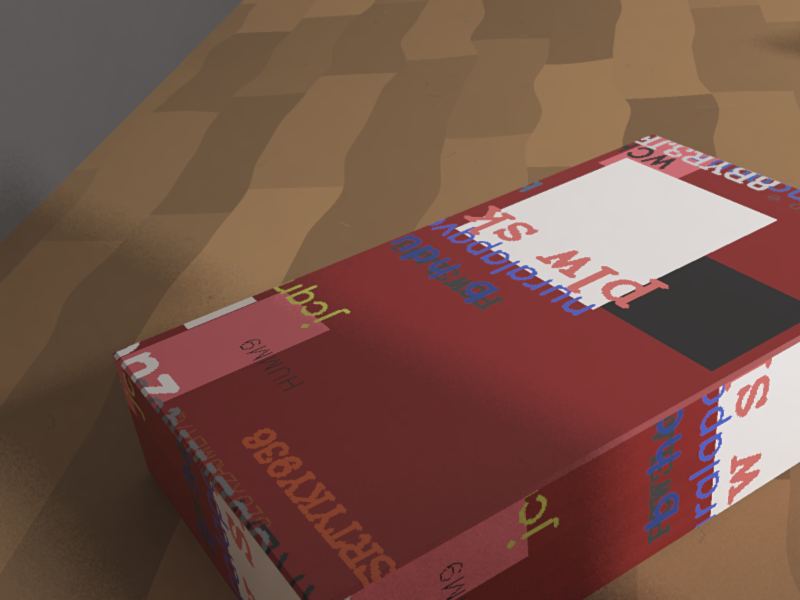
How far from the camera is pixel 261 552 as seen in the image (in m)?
0.172

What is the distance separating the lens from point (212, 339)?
22.5 cm

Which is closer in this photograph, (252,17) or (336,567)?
(336,567)

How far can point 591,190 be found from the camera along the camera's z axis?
26.6 cm

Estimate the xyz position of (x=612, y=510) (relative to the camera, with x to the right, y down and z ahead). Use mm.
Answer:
(39, 39, 190)

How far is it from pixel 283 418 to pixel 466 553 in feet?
0.155

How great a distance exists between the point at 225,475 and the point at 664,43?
344mm

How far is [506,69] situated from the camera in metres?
0.453

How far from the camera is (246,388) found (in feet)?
0.683

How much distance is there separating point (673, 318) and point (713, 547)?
47 millimetres

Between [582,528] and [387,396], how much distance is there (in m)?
0.045

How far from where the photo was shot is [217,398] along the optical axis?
206mm

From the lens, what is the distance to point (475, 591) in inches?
6.96

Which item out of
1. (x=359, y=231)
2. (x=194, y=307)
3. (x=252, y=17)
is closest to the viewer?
(x=194, y=307)

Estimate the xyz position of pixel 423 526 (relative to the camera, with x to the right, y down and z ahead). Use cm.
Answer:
(0.4, 3.7, 17.0)

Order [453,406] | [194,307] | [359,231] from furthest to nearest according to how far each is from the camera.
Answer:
[359,231], [194,307], [453,406]

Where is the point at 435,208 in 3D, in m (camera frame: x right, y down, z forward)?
(0.012, -0.031, 0.345)

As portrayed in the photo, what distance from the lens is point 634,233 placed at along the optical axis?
24.5 cm

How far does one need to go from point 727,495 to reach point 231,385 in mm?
104

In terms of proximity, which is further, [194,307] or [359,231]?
[359,231]

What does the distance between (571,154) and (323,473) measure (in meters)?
0.218

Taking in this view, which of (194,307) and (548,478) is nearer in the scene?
(548,478)

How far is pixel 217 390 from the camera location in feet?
0.684
